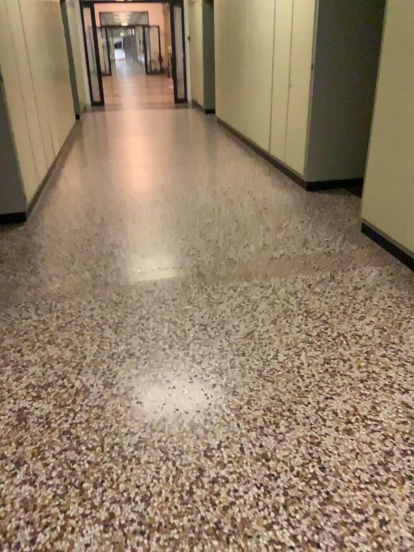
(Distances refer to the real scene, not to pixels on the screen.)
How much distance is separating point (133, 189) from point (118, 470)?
11.5ft

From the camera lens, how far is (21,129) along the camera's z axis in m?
4.04

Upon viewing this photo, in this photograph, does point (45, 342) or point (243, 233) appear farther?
point (243, 233)

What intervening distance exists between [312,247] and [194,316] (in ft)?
4.10

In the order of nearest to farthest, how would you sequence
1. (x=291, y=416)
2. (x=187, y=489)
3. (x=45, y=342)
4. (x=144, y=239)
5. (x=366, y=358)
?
(x=187, y=489)
(x=291, y=416)
(x=366, y=358)
(x=45, y=342)
(x=144, y=239)

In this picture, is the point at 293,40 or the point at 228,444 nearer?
the point at 228,444

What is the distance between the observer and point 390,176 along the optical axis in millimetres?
3068

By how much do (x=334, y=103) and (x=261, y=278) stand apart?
2.27m

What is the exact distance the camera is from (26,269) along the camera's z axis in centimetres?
316

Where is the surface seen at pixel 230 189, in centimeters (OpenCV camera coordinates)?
(25, -82, 469)

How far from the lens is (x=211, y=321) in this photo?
2.54m

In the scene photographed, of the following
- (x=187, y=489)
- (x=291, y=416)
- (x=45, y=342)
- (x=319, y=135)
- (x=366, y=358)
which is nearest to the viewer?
(x=187, y=489)

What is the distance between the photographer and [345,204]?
170 inches

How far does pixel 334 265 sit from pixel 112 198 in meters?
2.40

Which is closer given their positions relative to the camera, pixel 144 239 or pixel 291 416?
pixel 291 416

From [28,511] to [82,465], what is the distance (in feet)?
0.73

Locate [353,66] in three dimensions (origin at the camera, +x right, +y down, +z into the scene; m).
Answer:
(1.36, -1.87, 4.23)

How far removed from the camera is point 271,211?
4.14m

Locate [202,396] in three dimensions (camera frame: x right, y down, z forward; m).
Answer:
(-0.01, 0.55, 1.99)

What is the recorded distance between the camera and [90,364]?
2.20m

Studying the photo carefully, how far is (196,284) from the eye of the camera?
292 centimetres

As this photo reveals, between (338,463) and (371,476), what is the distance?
0.11 meters

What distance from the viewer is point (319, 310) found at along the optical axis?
8.52ft
